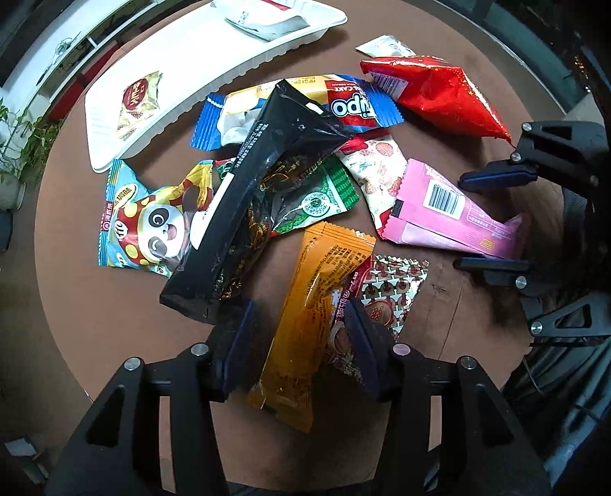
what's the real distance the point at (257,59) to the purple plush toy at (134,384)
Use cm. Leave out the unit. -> not in frame
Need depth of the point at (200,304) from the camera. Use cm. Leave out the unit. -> 10.8
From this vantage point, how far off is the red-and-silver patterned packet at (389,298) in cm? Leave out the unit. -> 12.2
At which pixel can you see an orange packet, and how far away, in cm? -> (317,305), 11.8 centimeters
